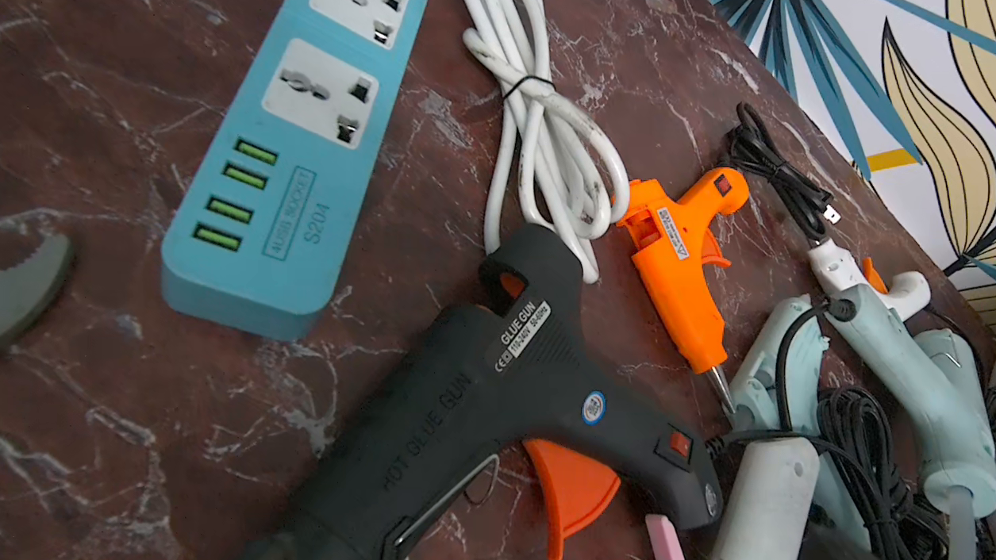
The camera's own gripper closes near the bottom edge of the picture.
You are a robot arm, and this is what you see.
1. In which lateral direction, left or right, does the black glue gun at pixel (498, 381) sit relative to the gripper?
left
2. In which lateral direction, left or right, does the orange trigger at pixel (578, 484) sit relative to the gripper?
right
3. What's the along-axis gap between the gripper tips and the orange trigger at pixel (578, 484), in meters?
0.089
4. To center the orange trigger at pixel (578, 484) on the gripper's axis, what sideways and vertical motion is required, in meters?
right: 0.012 / down: 0.086
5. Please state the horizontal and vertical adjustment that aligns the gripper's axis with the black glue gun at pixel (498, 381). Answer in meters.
left: 0.018 / down: 0.037
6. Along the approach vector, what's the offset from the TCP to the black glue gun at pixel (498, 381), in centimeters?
8.8
